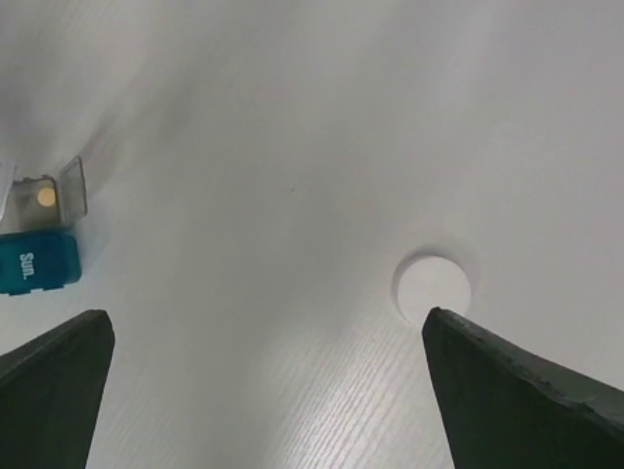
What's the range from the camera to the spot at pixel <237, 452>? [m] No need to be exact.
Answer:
0.29 m
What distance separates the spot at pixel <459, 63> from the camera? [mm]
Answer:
305 mm
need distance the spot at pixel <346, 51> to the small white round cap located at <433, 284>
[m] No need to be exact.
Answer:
0.13 m
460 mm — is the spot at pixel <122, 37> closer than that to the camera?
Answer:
yes
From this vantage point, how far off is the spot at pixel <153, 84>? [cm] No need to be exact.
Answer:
30 cm
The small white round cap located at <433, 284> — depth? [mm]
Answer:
294 mm
